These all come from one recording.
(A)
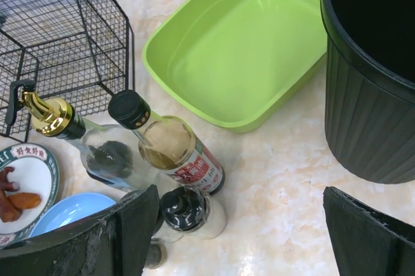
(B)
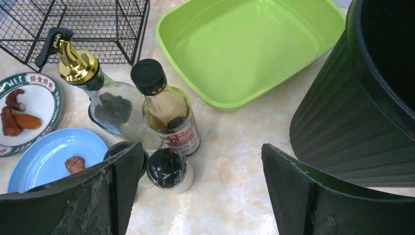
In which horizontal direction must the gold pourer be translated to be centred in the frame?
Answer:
right
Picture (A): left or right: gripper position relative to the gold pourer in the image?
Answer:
right
